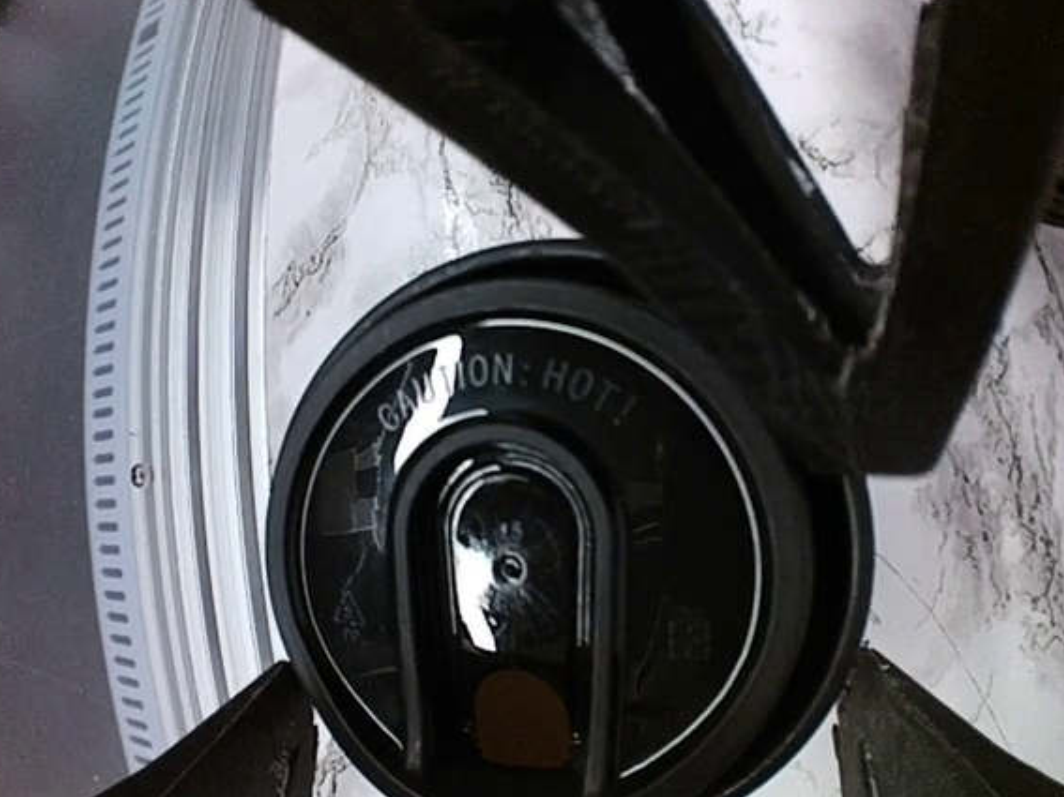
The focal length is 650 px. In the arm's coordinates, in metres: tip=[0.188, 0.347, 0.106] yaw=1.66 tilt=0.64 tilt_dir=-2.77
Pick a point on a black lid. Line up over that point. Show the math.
Black lid: pixel (533, 571)
Going straight down, the gripper lands at: (579, 703)
Offset right in the picture ≈ -0.001 m
Offset up in the picture ≈ 0.025 m
Picture right, in the arm's axes = (cos(yaw), sin(yaw)) = (cos(1.66), sin(1.66)) = (-0.089, 0.996)
Picture up, in the arm's axes = (-sin(yaw), cos(yaw)) = (-0.996, -0.089)
Move = offset right · picture right + offset up · picture up = -0.001 · (-0.089, 0.996) + 0.025 · (-0.996, -0.089) = (-0.025, -0.003) m
New position = tip + move = (0.188, 0.347) + (-0.025, -0.003) = (0.163, 0.344) m
Length of the move = √((-0.025)² + (-0.003)²) = 0.025 m
Lined up already (within 0.02 m)? 0.025 ≥ 0.02, so no
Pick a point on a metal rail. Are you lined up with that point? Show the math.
Metal rail: pixel (177, 402)
Going straight down, the gripper lands at: (579, 703)
Offset right in the picture ≈ -0.193 m
Offset up in the picture ≈ 0.064 m
Picture right, in the arm's axes = (cos(yaw), sin(yaw)) = (cos(1.66), sin(1.66)) = (-0.089, 0.996)
Picture up, in the arm's axes = (-sin(yaw), cos(yaw)) = (-0.996, -0.089)
Move = offset right · picture right + offset up · picture up = -0.193 · (-0.089, 0.996) + 0.064 · (-0.996, -0.089) = (-0.047, -0.198) m
New position = tip + move = (0.188, 0.347) + (-0.047, -0.198) = (0.141, 0.149) m
Length of the move = √((-0.047)² + (-0.198)²) = 0.204 m
Lined up (within 0.02 m)? 0.204 ≥ 0.02, so no
